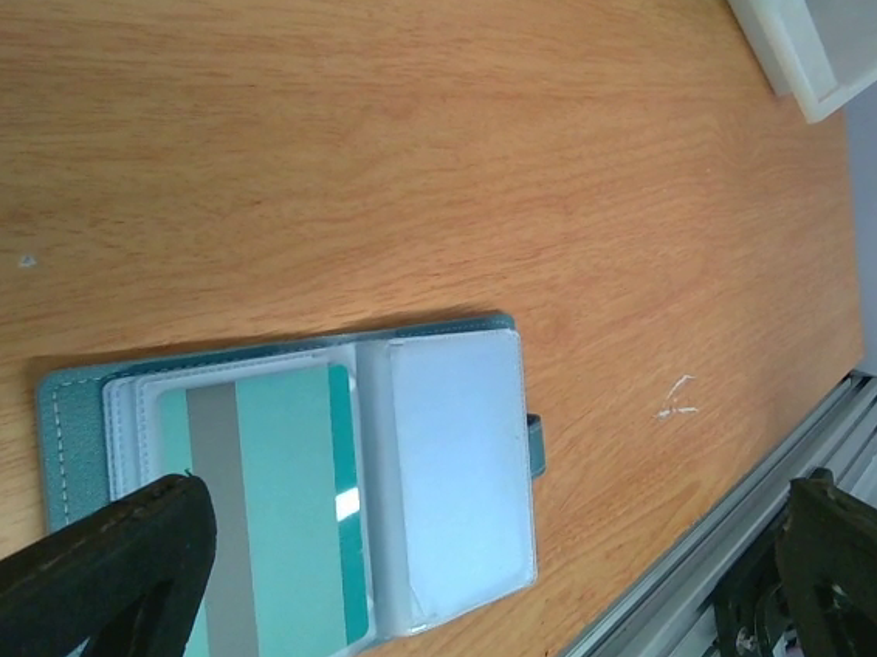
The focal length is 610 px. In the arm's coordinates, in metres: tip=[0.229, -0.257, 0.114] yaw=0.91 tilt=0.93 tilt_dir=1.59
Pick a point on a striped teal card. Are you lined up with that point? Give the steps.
Striped teal card: pixel (267, 437)
Going straight down, the gripper lands at: (240, 441)
Error right in the picture ≈ 0.007 m
Error up in the picture ≈ 0.001 m
Picture right, in the arm's axes = (cos(yaw), sin(yaw)) = (cos(0.91), sin(0.91)) = (0.614, 0.790)
Picture up, in the arm's axes = (-sin(yaw), cos(yaw)) = (-0.790, 0.614)
Move = error right · picture right + error up · picture up = 0.007 · (0.614, 0.790) + 0.001 · (-0.790, 0.614) = (0.004, 0.006) m
New position = tip + move = (0.229, -0.257) + (0.004, 0.006) = (0.233, -0.251) m
Length of the move = √(0.004² + 0.006²) = 0.007 m
Lined up (within 0.02 m)? 0.007 < 0.02, so yes
